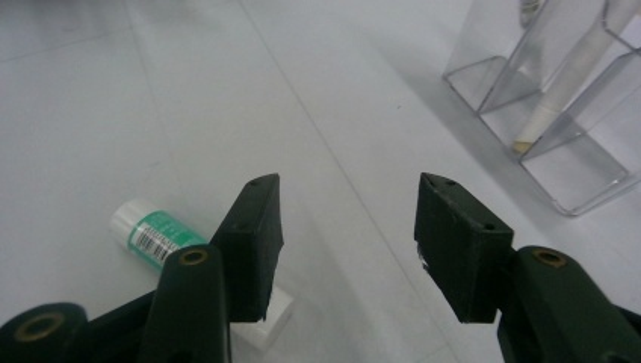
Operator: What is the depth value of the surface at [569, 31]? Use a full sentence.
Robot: The estimated depth of the surface at [569, 31] from the camera is 0.146m.
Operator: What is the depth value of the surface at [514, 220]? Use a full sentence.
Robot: The estimated depth of the surface at [514, 220] from the camera is 0.185m.
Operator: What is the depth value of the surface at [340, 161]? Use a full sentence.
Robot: The estimated depth of the surface at [340, 161] from the camera is 0.205m.
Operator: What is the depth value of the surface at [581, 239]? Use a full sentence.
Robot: The estimated depth of the surface at [581, 239] from the camera is 0.179m.
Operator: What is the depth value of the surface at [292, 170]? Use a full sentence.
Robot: The estimated depth of the surface at [292, 170] from the camera is 0.202m.
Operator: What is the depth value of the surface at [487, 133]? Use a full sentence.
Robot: The estimated depth of the surface at [487, 133] from the camera is 0.215m.
